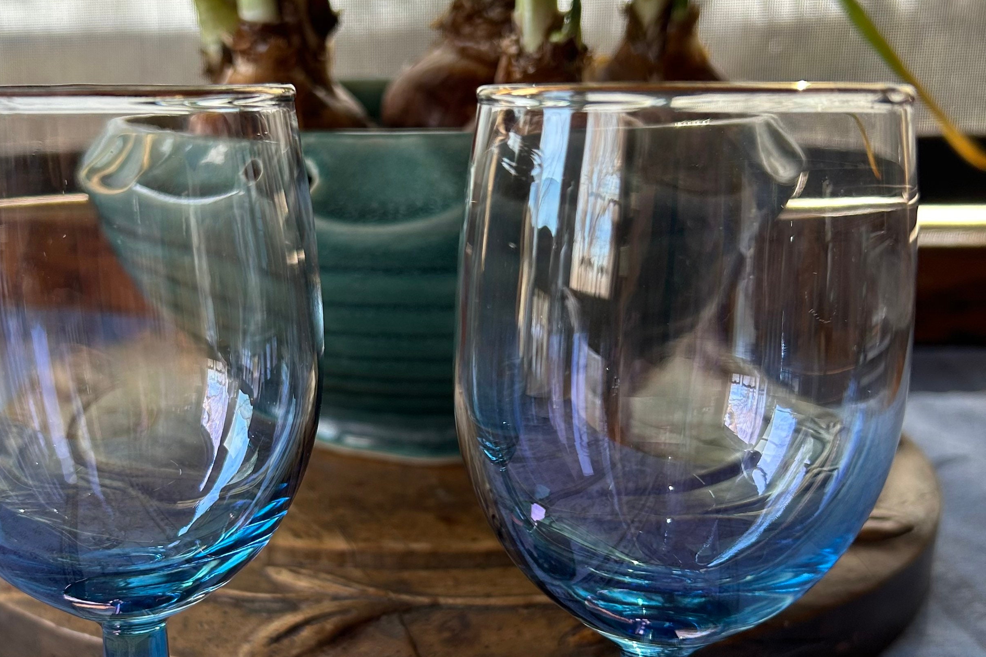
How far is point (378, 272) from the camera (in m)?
0.453
